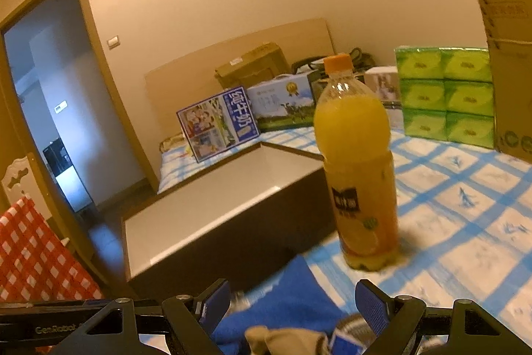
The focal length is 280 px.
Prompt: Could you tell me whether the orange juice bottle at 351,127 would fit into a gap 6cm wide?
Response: Nope

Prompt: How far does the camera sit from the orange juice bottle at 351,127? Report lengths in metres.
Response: 0.275m

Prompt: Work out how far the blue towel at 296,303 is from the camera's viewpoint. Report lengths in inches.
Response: 12.6in

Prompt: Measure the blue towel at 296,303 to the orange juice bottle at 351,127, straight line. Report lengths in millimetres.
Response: 210mm

